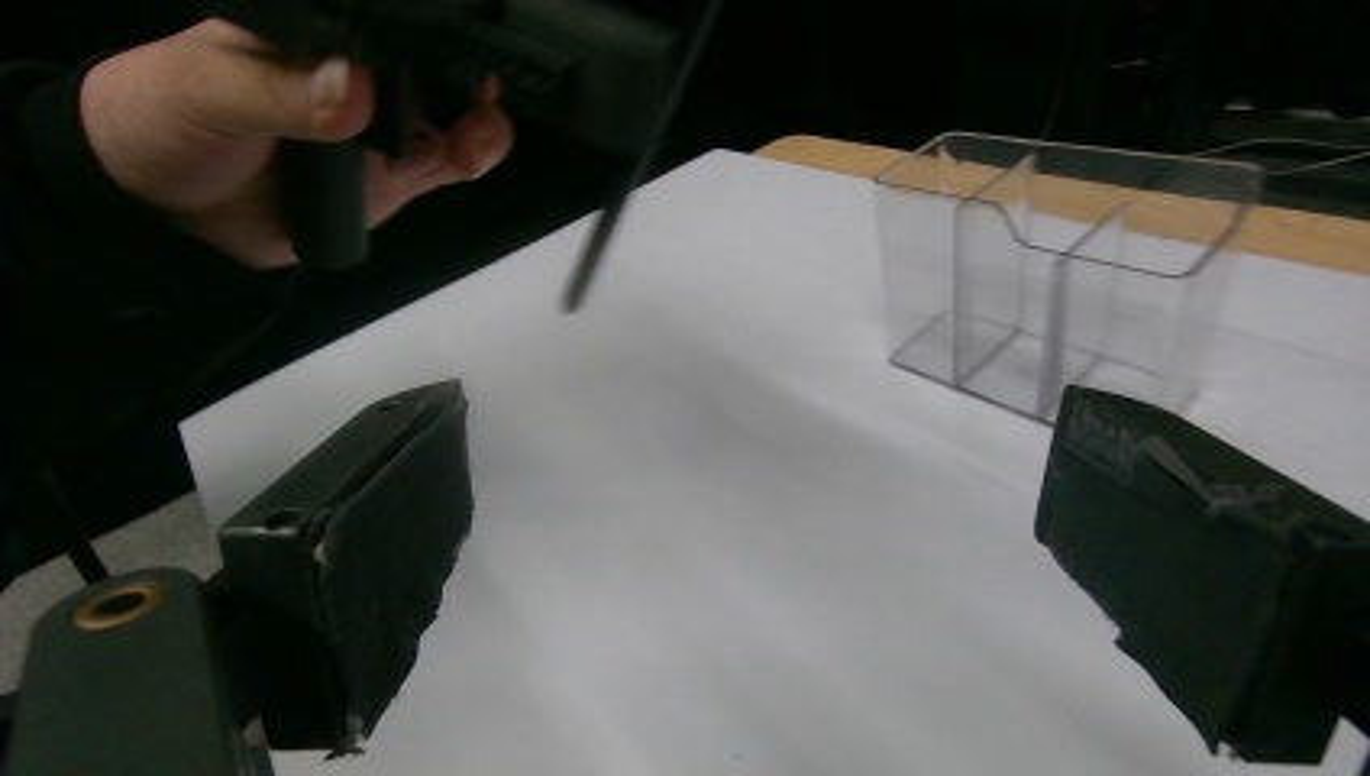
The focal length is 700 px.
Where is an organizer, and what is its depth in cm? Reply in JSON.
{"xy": [1087, 299], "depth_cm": 25.8}
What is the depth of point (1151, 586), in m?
0.07
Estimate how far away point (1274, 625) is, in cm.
6.1
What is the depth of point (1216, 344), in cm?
32.1
